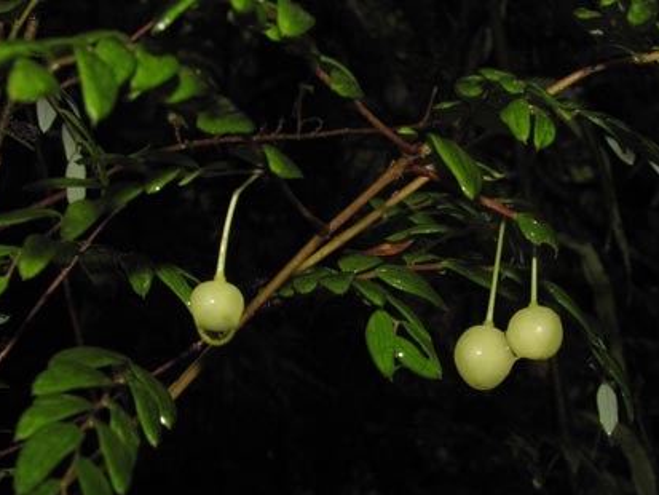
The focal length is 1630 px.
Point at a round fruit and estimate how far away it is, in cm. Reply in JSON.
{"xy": [482, 356], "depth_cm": 29.4}
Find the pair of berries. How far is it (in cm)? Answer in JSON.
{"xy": [506, 345], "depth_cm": 29.7}
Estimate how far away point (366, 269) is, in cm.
27.7
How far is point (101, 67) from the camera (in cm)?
21.7
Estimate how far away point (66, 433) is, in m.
0.226
